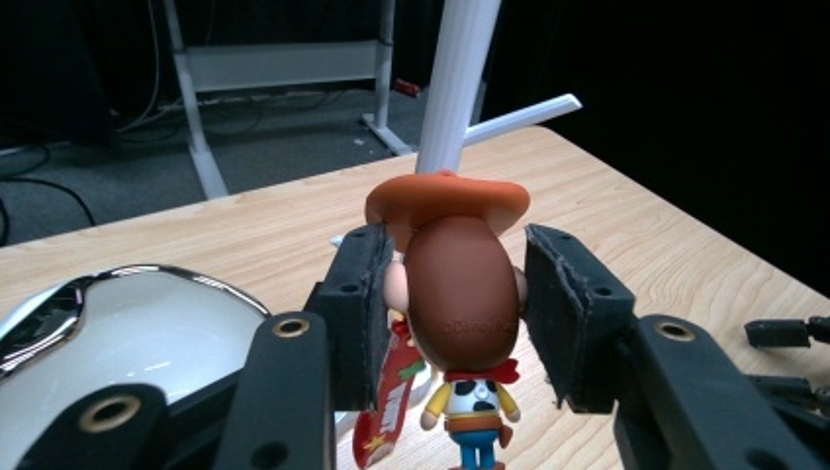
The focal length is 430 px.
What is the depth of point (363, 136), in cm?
191.1
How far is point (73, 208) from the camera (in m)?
1.36
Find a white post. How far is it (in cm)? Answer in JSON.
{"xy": [468, 20], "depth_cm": 15.5}
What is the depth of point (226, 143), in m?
1.71
